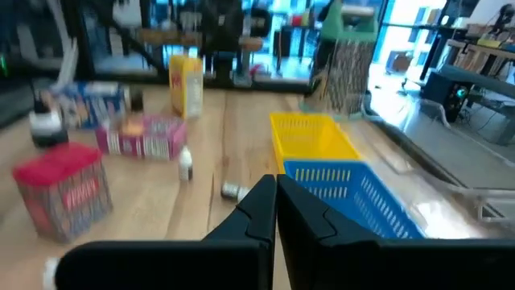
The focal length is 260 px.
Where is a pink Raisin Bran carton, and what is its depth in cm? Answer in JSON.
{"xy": [61, 181], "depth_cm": 23.5}
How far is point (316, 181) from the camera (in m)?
0.346
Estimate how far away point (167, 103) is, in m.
0.621
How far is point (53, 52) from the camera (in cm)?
74.7
